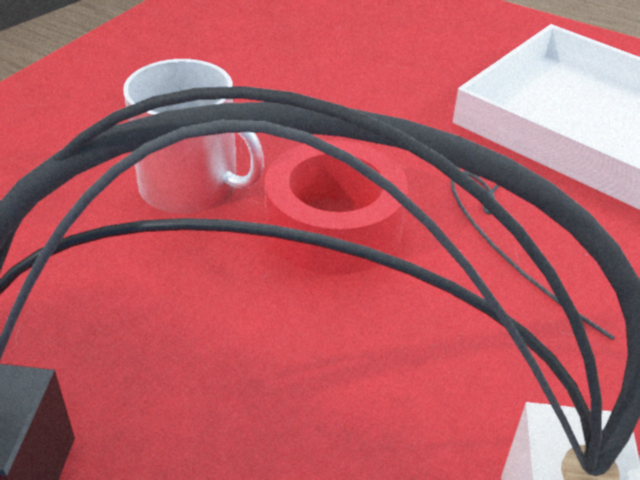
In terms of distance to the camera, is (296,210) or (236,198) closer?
(296,210)

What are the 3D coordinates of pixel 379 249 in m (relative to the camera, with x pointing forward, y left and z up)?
(0.634, -0.047, -0.007)

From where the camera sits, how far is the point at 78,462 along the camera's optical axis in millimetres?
505

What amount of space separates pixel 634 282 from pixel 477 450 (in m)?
0.183

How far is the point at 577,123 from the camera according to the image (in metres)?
0.800

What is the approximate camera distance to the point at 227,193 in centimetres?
69.7

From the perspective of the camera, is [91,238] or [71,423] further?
[71,423]

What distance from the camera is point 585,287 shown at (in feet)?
2.080

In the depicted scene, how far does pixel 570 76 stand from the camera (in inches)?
34.15

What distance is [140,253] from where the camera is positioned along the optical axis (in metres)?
0.647

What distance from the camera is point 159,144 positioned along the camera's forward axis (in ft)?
0.856

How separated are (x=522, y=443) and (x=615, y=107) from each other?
485 mm

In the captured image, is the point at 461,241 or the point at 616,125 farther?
the point at 616,125

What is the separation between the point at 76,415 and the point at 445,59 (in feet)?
1.849

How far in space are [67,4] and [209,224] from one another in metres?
2.853

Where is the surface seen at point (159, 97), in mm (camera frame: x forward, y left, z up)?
(326, 65, 57)

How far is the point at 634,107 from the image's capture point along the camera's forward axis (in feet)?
2.708
